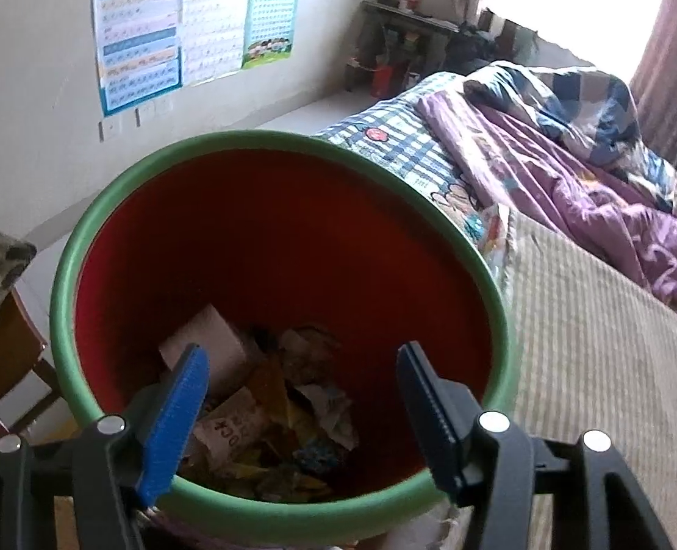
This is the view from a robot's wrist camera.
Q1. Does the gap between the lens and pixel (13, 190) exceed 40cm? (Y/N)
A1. Y.

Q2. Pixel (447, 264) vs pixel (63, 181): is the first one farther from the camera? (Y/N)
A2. N.

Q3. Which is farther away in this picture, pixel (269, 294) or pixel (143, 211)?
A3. pixel (269, 294)

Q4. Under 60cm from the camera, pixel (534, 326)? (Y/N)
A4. Y.

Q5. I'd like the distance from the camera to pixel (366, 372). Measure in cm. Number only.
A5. 30.5

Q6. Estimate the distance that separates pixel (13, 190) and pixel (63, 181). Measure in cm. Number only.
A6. 21.8

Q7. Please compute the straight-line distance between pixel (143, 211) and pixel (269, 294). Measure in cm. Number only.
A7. 14.1

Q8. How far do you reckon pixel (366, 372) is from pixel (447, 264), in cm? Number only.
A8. 11.9

